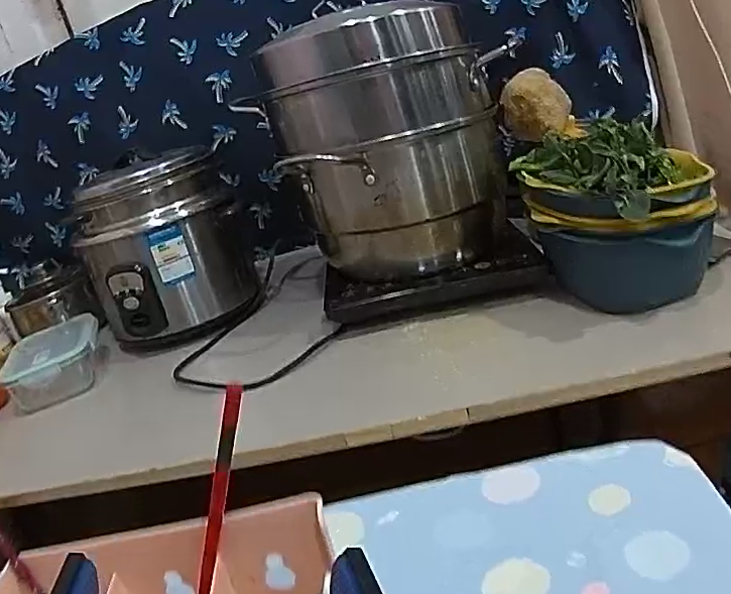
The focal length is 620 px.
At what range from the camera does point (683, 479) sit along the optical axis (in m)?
0.440

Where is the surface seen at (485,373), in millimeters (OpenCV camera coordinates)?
(119, 71, 604)

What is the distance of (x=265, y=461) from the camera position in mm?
563

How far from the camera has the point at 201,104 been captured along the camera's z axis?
3.345 feet

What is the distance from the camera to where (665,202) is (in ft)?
1.933

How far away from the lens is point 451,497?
486 millimetres

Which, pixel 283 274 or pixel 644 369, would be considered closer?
pixel 644 369

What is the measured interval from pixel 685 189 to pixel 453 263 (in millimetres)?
297

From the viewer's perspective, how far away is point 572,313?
0.695 metres

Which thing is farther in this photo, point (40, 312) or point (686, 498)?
point (40, 312)

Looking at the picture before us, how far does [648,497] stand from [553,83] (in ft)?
1.938

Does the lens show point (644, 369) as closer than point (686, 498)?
No

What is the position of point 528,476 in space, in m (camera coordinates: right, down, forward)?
(0.138, 0.139, 0.487)

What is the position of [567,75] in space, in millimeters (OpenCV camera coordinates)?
(341, -367, 945)

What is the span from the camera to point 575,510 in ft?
1.437

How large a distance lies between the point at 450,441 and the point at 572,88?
0.653m

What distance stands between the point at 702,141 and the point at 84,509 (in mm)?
1059

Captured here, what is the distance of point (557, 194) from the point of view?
63.7 centimetres

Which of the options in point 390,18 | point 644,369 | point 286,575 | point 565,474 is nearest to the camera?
point 286,575

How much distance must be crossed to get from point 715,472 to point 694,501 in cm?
42.3

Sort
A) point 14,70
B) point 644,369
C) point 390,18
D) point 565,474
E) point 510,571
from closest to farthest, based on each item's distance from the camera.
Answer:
point 510,571, point 565,474, point 644,369, point 390,18, point 14,70

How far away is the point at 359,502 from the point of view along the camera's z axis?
1.661 ft

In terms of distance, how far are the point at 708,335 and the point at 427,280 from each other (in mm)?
335
